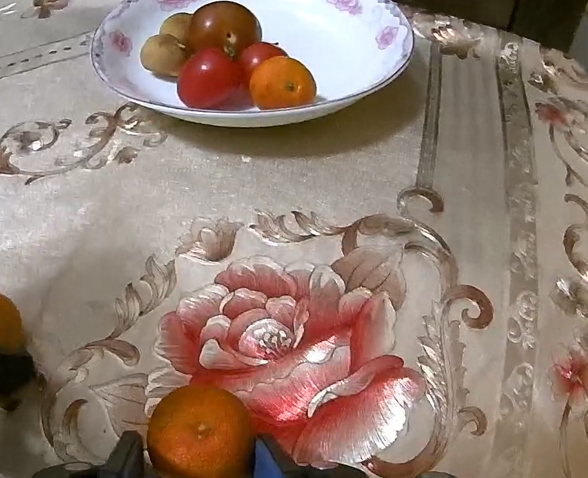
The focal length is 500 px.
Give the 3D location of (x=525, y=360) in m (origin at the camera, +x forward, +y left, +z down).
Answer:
(0.186, -0.096, 0.044)

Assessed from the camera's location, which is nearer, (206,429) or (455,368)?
(206,429)

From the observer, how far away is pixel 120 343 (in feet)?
0.607

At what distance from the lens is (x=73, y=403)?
6.61 inches

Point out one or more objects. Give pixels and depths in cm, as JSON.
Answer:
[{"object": "floral white plate", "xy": [346, 24], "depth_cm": 30.9}]

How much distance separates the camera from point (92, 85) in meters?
0.288

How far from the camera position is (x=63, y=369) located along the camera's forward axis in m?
0.176

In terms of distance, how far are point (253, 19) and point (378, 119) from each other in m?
0.088

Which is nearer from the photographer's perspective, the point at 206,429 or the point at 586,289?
the point at 206,429

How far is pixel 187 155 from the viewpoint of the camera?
0.820 ft

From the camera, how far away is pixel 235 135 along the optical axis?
0.849ft

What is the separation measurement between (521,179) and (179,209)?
0.176m

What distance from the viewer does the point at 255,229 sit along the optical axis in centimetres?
22.2

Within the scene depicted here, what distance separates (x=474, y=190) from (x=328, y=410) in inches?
5.33

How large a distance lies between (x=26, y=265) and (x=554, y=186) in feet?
0.882

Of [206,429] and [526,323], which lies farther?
[526,323]

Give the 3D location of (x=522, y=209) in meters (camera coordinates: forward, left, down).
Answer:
(0.237, -0.116, -0.018)

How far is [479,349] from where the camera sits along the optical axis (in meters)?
0.189
